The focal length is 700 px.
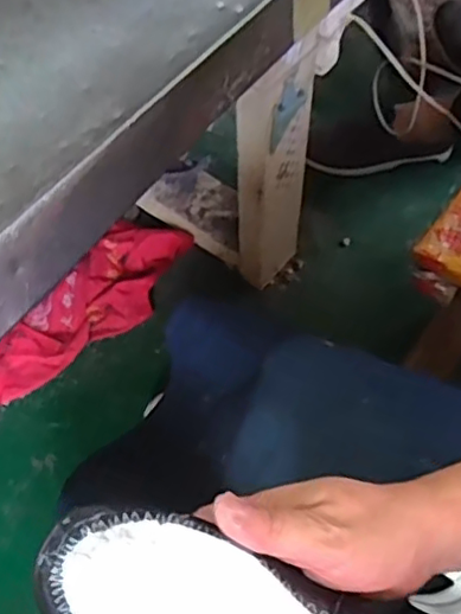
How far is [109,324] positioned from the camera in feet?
3.926

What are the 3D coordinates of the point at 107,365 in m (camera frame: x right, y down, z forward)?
(-0.206, 0.100, 1.163)

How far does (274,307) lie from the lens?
121.9 cm

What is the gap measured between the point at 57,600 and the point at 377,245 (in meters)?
1.120

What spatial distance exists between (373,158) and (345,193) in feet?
0.270

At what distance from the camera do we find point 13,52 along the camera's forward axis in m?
0.492

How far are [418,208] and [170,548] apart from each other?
1.151 m

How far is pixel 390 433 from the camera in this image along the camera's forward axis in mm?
516

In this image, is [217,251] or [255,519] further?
[217,251]

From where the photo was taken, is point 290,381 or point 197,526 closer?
point 197,526

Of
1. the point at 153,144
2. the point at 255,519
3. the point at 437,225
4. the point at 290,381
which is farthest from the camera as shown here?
the point at 437,225

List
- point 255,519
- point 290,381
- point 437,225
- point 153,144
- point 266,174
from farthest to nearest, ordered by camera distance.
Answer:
point 266,174 > point 437,225 > point 290,381 > point 153,144 > point 255,519

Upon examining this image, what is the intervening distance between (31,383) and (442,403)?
31.34 inches

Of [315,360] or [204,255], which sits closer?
[315,360]

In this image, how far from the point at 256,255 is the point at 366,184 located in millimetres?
364

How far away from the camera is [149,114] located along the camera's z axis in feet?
1.514

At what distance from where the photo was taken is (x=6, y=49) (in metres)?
0.493

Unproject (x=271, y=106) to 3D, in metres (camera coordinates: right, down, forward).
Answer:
(0.048, -0.236, 0.882)

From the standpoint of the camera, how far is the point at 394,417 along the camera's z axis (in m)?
0.524

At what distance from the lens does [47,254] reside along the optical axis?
432mm

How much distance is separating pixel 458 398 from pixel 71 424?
29.00 inches

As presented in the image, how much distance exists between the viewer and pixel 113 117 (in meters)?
0.459

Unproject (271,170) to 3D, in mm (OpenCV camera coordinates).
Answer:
(55, -181, 985)
